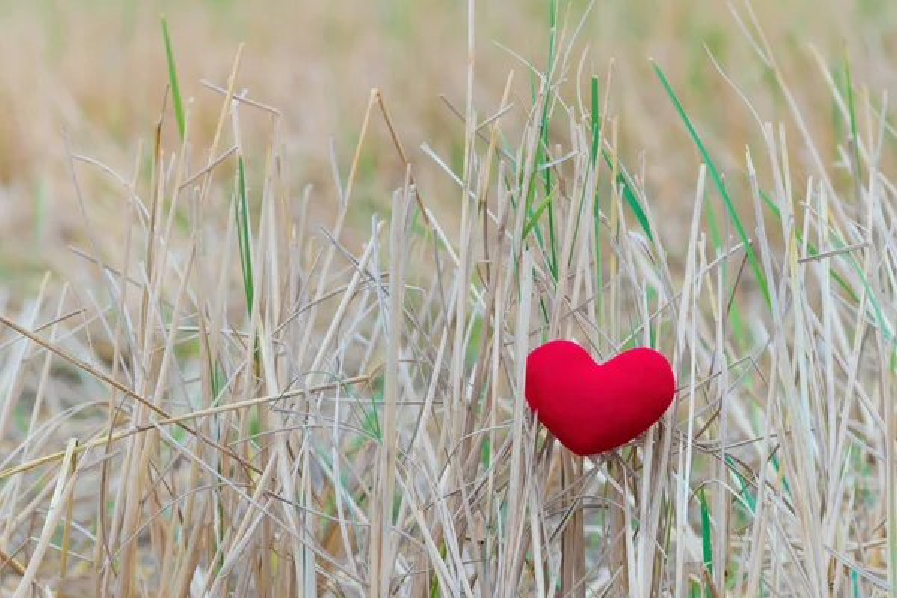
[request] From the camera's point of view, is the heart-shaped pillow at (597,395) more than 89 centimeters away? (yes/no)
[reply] yes
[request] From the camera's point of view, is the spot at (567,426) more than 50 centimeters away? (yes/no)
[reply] yes
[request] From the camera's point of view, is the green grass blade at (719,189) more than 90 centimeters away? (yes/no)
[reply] yes
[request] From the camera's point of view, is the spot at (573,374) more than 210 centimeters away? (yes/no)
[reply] no
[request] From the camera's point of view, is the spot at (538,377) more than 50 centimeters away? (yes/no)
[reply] yes
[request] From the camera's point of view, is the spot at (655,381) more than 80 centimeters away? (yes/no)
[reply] yes
